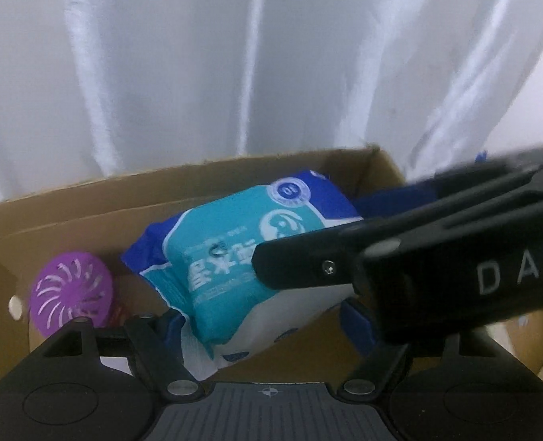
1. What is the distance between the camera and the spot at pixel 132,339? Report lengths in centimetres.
8.2 cm
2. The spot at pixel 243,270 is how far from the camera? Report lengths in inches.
4.7 in
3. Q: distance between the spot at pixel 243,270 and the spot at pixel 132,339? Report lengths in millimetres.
52 mm
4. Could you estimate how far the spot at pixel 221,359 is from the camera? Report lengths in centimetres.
12.8 cm
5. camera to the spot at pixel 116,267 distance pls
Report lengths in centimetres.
20.0 cm
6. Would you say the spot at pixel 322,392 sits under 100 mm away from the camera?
yes
